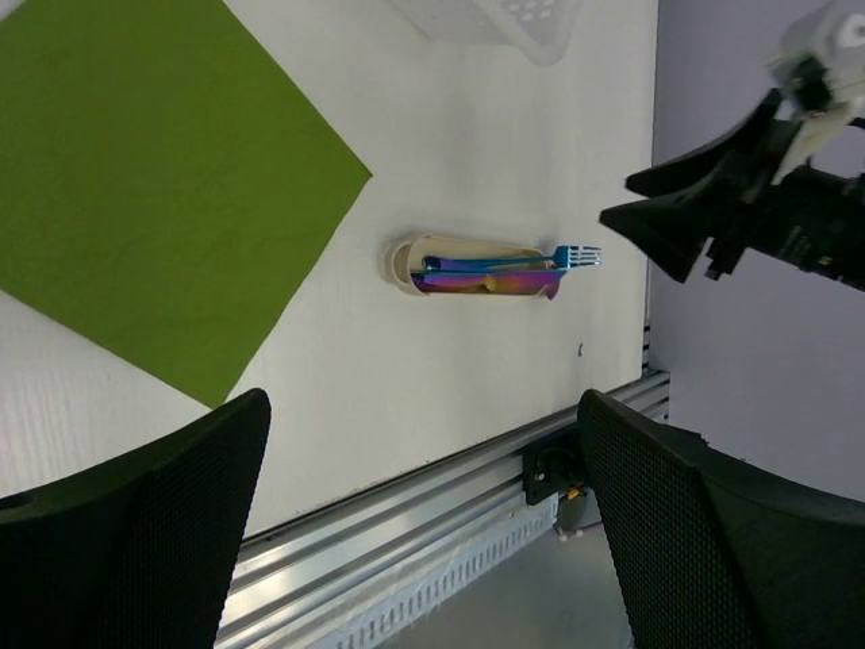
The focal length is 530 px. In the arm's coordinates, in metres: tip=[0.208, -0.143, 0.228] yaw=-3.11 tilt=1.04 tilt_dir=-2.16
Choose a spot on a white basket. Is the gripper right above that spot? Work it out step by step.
White basket: pixel (535, 26)
Going straight down, the gripper lands at: (156, 331)
Error right in the image ~ 0.235 m
Error up in the image ~ 0.213 m
Image right, in the arm's axes = (cos(yaw), sin(yaw)) = (cos(-3.11), sin(-3.11)) = (-1.000, -0.032)
Image up, in the arm's axes = (-sin(yaw), cos(yaw)) = (0.032, -1.000)
Move = error right * image right + error up * image up = 0.235 * (-1.000, -0.032) + 0.213 * (0.032, -1.000) = (-0.228, -0.221) m
Target = tip + move = (0.208, -0.143) + (-0.228, -0.221) = (-0.020, -0.364) m
Length of the move = sqrt((-0.228)**2 + (-0.221)**2) = 0.318 m
Lined up (within 0.02 m)? 0.318 >= 0.02, so no
